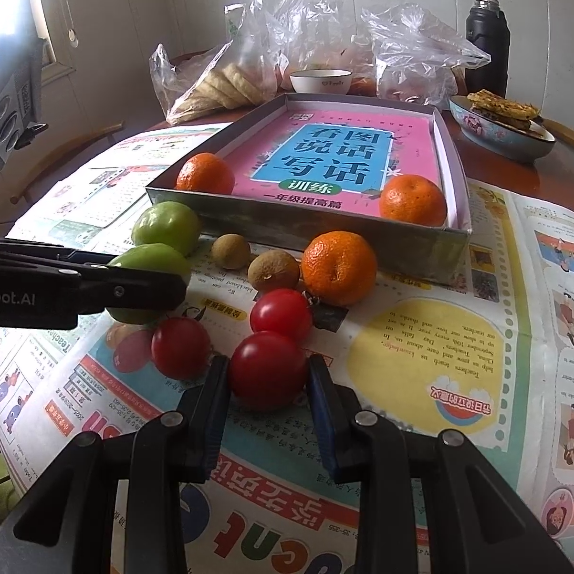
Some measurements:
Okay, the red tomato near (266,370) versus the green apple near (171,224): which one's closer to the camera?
The red tomato.
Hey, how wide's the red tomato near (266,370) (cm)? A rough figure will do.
3 cm.
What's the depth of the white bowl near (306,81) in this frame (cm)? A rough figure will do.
41 cm.
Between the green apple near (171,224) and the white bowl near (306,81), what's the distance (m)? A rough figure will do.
0.41 m.
